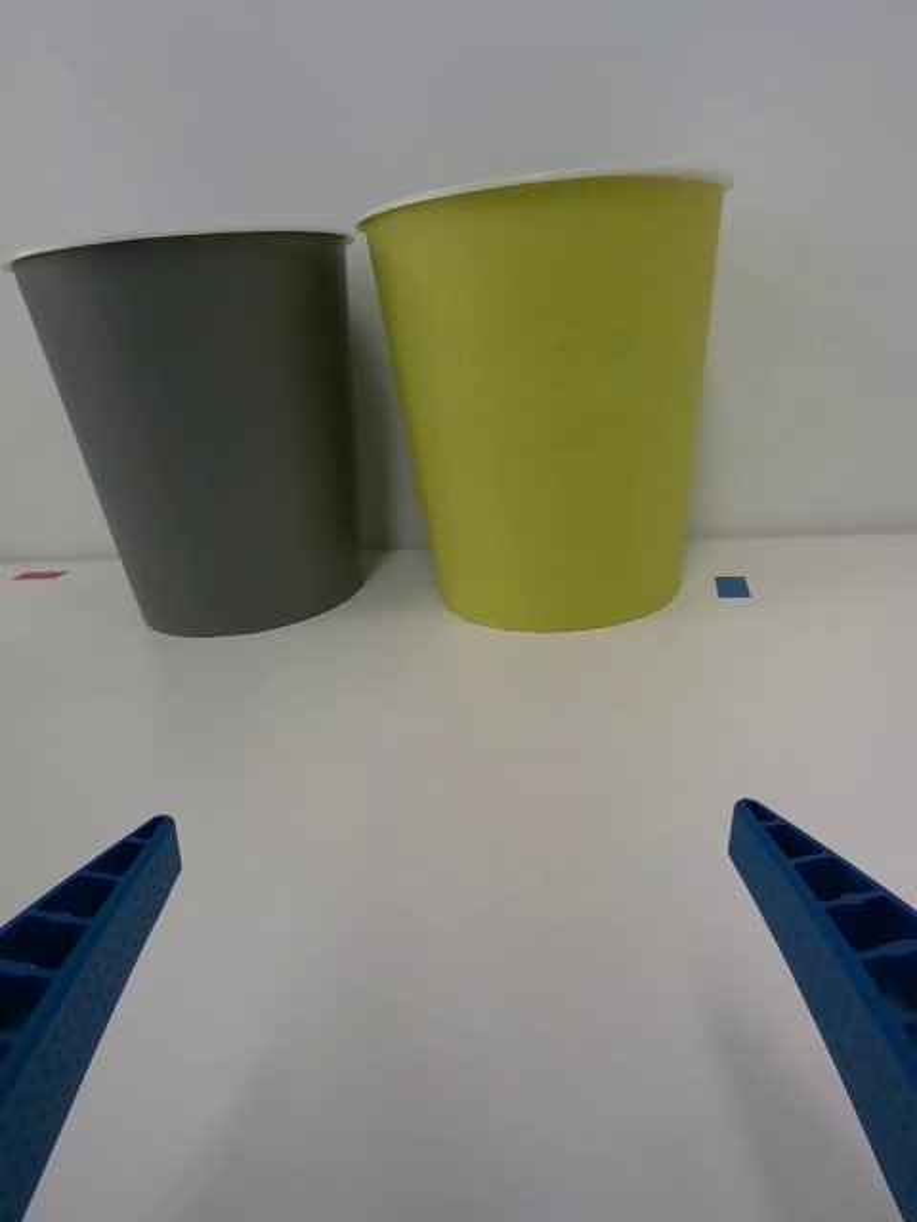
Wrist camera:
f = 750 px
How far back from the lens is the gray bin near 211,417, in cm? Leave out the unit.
41.9
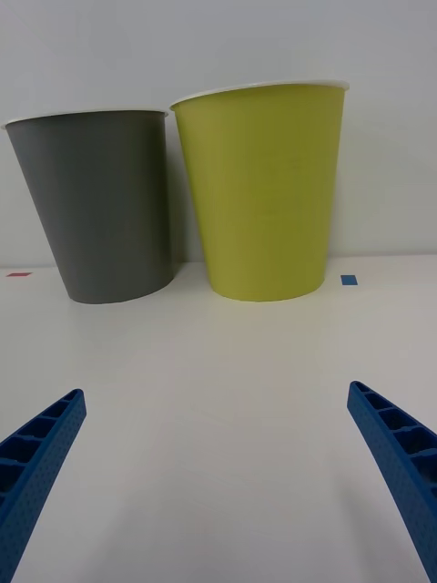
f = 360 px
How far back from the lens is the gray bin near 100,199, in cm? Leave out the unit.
41.9
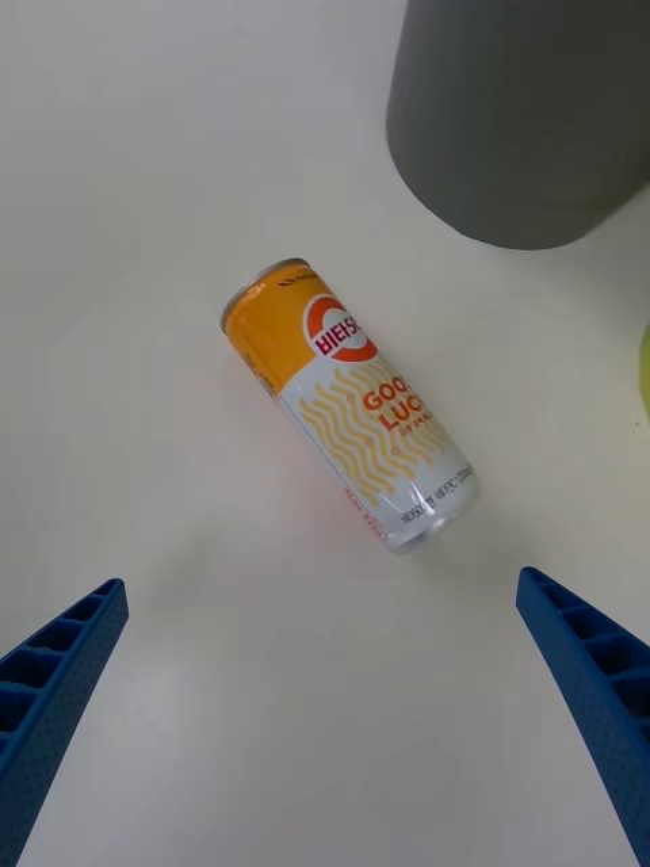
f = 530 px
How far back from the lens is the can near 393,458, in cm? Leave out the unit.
21.5
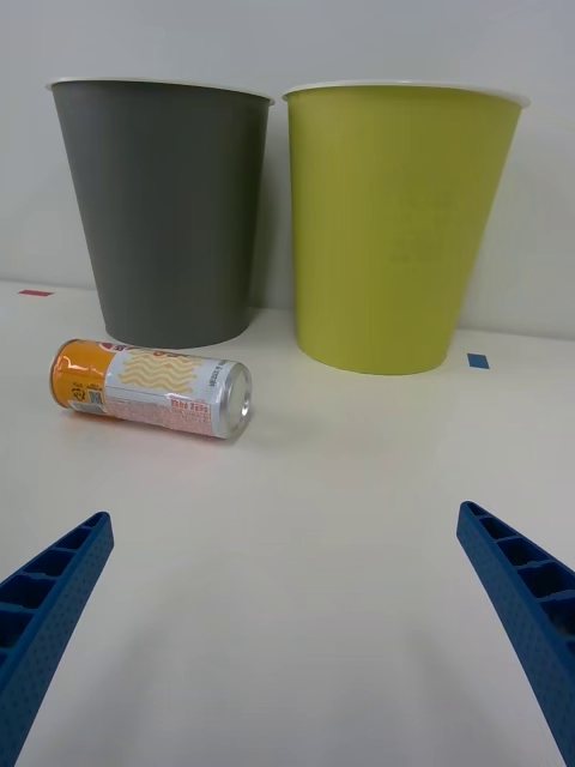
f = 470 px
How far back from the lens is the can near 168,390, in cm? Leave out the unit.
30.4
